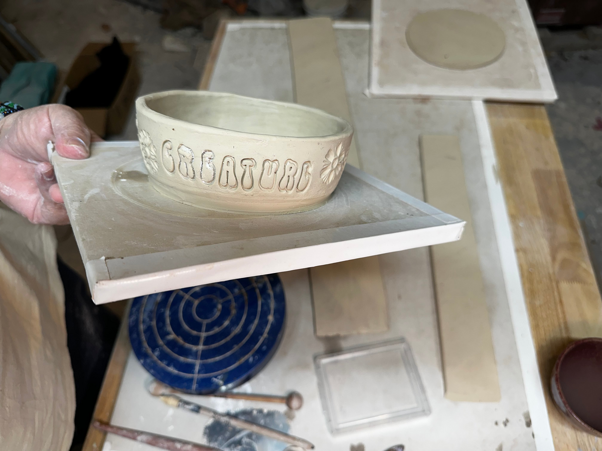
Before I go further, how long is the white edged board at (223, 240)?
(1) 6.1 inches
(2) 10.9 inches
(2)
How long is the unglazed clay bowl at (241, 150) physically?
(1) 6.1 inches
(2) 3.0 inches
(1)
